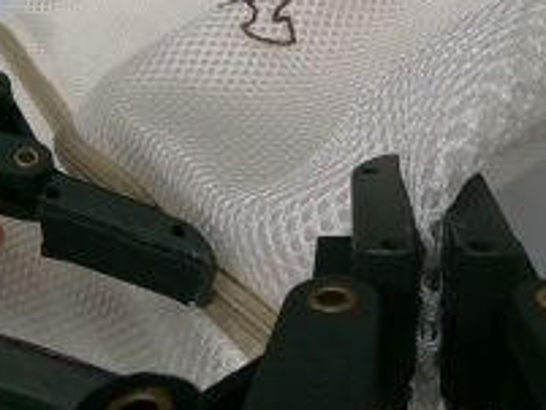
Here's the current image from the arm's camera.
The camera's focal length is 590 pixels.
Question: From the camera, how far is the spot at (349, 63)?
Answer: ~214 mm

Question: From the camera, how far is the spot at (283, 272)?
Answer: ~134 mm

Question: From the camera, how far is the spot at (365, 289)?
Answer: ~71 mm

